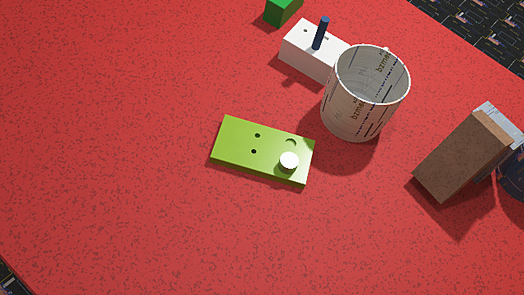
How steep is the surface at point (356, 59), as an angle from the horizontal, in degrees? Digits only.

89

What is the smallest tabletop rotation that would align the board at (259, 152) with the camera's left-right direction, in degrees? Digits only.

14

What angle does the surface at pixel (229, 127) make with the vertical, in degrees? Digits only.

90

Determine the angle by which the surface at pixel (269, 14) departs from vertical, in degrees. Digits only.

0

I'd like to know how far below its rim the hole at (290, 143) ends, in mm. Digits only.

4

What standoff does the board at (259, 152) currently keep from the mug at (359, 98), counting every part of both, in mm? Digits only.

33

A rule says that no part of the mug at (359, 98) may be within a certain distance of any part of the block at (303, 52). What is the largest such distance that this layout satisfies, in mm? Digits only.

11

